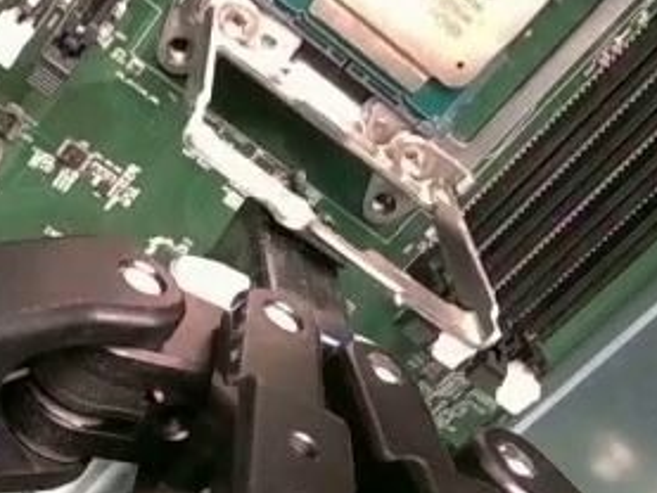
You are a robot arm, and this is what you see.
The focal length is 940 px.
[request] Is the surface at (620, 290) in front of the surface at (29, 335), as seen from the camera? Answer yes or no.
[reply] no
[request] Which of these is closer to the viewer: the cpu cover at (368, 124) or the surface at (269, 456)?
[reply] the surface at (269, 456)
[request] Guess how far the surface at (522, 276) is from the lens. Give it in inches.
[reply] 8.7in
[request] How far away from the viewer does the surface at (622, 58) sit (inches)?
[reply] 8.0in
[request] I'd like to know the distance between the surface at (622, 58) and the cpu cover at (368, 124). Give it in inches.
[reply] 2.1in
